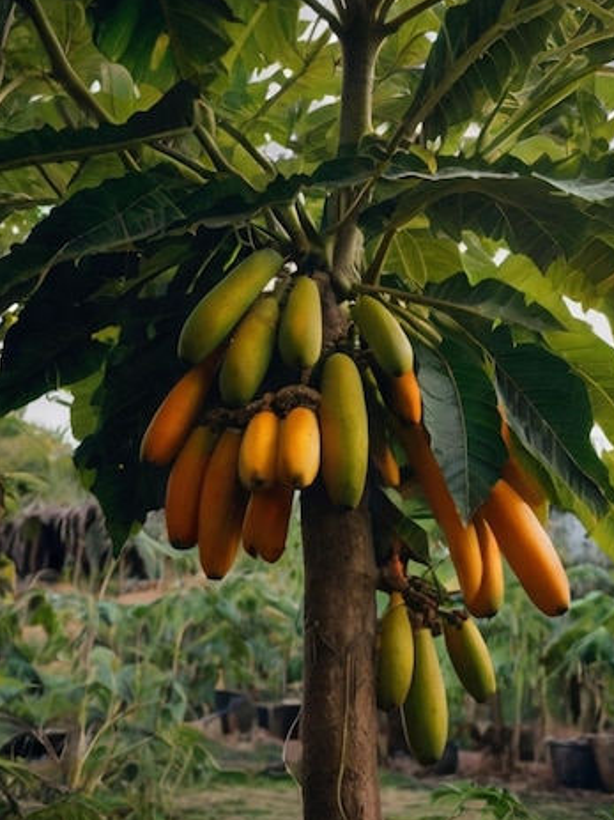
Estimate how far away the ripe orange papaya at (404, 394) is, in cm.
128.5
